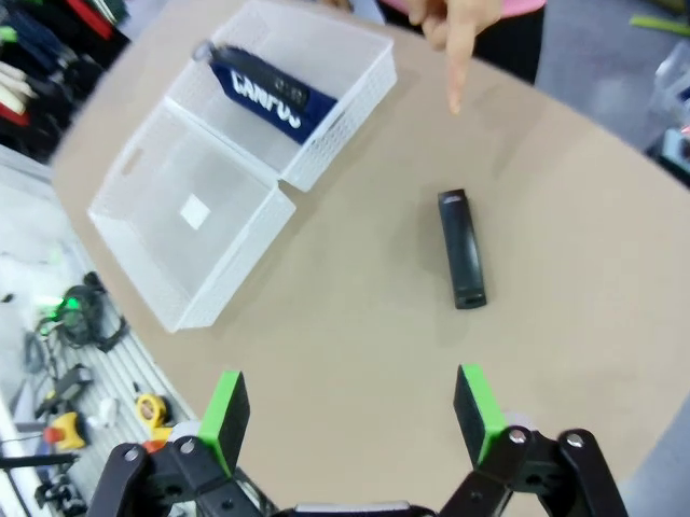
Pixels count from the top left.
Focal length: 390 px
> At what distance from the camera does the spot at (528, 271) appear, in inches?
Approx. 14.8 in.
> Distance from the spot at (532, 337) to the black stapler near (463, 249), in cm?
Approx. 11.7 cm.
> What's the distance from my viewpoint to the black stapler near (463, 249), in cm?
Approx. 36.3 cm.
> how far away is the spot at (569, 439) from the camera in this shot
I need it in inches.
Approx. 3.4 in.
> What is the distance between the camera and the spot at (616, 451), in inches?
Approx. 12.0 in.
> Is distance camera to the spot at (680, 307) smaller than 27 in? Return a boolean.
True
